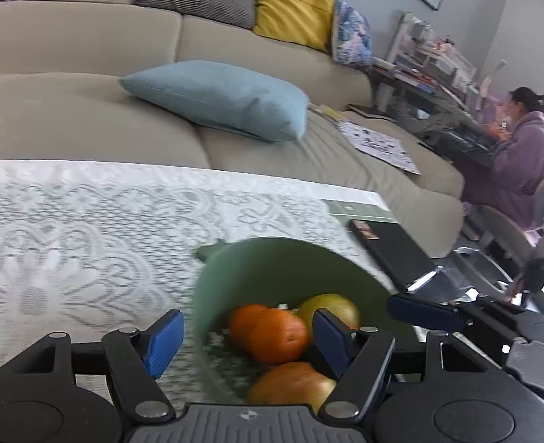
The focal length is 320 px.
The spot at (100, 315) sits 25.0 cm from the camera.
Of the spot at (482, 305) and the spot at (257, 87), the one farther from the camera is the spot at (257, 87).
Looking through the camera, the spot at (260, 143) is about 73.6 cm away.
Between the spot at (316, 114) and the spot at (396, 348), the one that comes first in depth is the spot at (396, 348).
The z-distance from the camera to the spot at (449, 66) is 151.4 cm.
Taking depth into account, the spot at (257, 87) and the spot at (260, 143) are 13.8 cm apart.
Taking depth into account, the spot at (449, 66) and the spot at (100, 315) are 200.2 cm apart.
